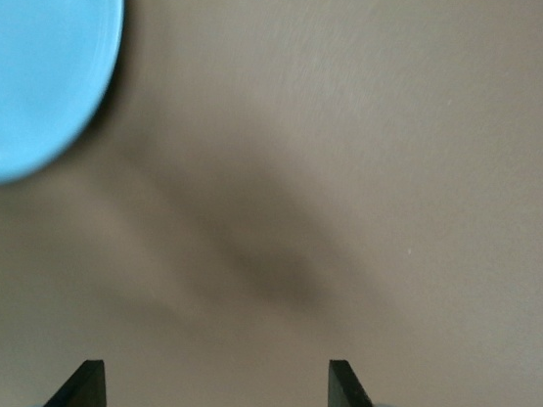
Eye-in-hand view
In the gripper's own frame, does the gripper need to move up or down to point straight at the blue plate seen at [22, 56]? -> up
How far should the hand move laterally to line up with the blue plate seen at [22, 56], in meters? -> left by 0.113 meters
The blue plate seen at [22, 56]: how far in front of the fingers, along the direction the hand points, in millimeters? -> roughly 59 millimeters
